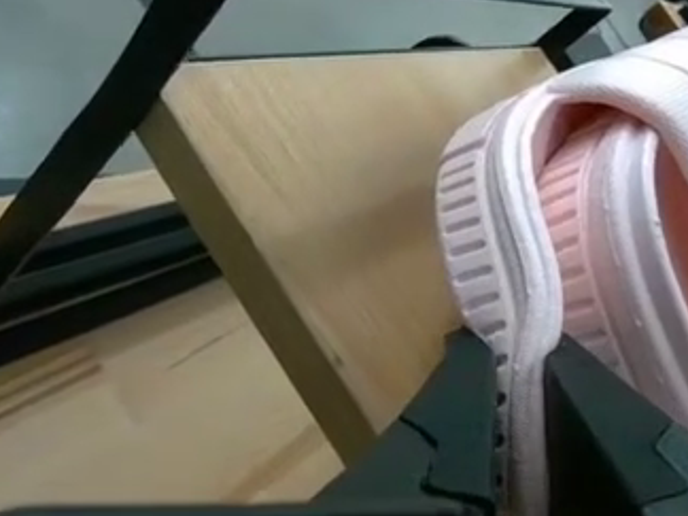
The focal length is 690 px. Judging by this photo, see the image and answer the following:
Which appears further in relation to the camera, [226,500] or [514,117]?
[226,500]

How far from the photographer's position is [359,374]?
0.122m

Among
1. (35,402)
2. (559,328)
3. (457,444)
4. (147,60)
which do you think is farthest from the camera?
(35,402)

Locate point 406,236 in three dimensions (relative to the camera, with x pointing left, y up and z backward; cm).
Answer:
(-1.4, 0.5, -15.2)

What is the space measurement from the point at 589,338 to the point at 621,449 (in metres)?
0.042

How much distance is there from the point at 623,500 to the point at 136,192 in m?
0.261

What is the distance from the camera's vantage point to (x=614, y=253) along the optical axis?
0.103m

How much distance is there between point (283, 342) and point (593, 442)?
0.068 m

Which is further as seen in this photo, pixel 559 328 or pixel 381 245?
pixel 381 245

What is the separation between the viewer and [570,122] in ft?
0.394

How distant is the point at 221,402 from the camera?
0.282 meters

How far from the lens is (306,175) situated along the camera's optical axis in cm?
14.2

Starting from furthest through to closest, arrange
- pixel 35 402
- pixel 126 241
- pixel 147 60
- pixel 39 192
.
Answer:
1. pixel 126 241
2. pixel 35 402
3. pixel 39 192
4. pixel 147 60

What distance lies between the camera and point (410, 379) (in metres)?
0.130

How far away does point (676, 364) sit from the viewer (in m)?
0.100

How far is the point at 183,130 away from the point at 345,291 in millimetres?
41

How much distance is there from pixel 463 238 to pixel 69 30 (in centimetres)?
155.5

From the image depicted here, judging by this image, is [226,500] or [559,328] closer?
[559,328]

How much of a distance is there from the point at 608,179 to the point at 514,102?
23 mm

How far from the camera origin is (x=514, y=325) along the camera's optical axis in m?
0.100

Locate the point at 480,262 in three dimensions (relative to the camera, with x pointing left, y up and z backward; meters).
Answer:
(-0.022, -0.001, -0.106)

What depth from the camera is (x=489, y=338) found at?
10.1 centimetres

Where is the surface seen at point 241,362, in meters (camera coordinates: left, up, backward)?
(0.041, -0.043, -0.296)
